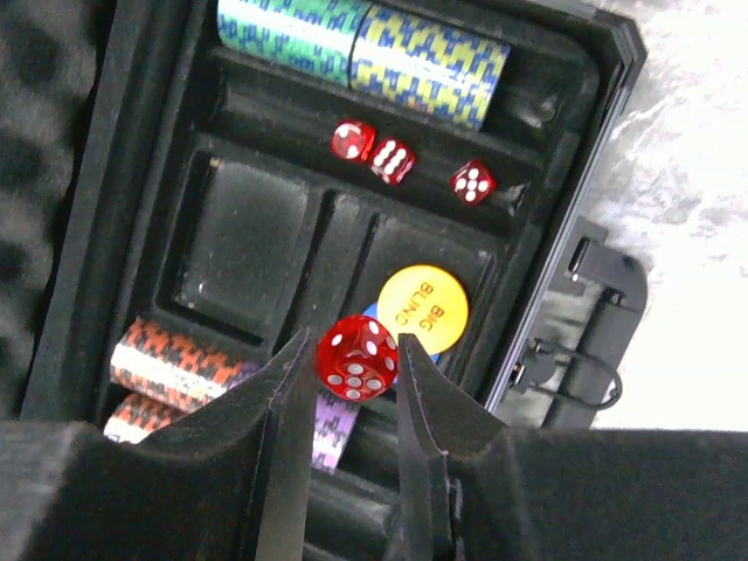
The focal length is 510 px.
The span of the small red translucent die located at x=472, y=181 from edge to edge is 0.7 inches.
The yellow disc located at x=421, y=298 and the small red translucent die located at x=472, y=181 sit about 2.6 inches from each other.
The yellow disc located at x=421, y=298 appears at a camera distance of 10.7 inches.
